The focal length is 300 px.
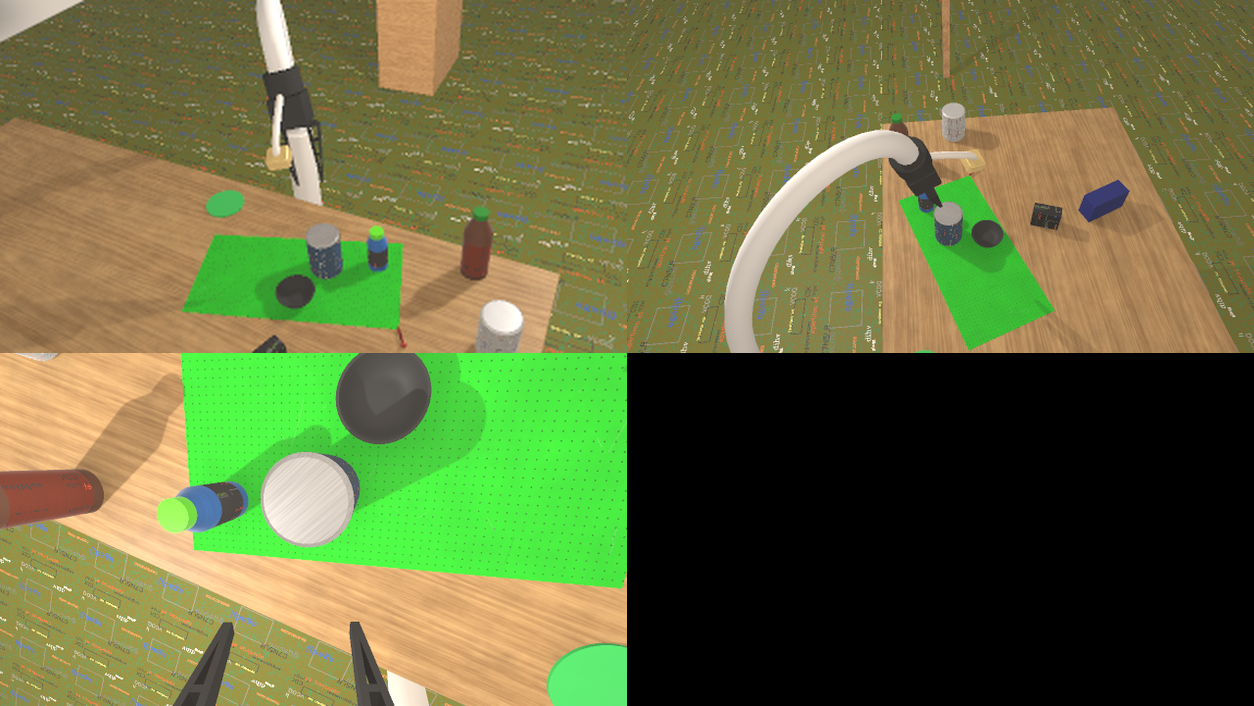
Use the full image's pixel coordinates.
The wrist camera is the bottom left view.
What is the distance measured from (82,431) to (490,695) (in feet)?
1.940

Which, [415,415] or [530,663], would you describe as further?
[530,663]

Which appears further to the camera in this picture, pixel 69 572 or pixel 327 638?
pixel 69 572

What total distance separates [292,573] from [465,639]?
212mm

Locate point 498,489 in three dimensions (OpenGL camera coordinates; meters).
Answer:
(0.185, 0.040, -0.298)

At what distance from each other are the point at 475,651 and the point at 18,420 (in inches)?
25.16

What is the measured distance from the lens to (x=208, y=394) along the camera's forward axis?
333mm

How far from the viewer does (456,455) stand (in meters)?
0.298

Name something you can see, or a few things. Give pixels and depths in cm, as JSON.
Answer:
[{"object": "bottle", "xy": [203, 507], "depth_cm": 26.8}, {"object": "coaster", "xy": [589, 677], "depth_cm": 31.7}, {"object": "can", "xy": [309, 498], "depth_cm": 22.4}, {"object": "bowl", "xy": [384, 397], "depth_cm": 29.6}]

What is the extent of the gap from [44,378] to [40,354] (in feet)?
0.115

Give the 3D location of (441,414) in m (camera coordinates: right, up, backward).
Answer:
(0.127, 0.113, -0.293)

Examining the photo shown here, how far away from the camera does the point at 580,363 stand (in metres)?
0.263

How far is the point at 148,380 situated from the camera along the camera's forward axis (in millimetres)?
344

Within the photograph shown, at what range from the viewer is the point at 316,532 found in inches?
9.02

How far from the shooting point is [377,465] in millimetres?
315

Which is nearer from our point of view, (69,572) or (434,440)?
(434,440)

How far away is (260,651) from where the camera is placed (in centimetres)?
143.2

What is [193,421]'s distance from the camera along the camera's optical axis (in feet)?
1.127
